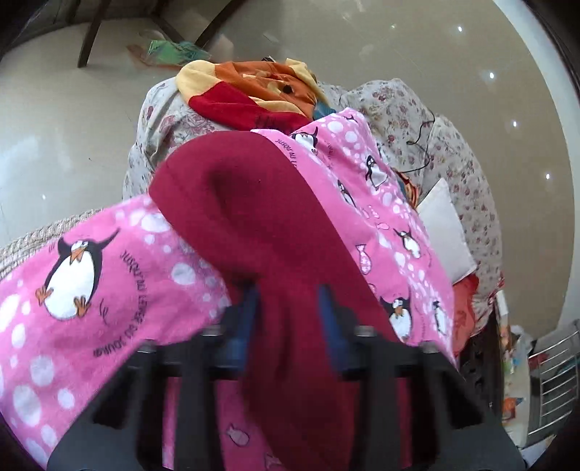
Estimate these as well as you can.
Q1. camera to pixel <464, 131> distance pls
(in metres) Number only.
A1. 0.663

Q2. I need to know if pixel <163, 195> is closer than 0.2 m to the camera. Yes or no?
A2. yes

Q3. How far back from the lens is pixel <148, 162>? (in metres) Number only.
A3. 0.226

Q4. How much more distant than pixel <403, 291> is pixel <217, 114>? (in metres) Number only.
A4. 0.041

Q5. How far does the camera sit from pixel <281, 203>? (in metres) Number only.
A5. 0.130

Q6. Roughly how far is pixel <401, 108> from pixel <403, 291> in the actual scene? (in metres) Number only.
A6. 0.689

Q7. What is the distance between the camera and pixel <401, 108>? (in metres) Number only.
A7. 0.583

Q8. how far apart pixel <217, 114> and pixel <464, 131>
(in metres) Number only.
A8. 1.021

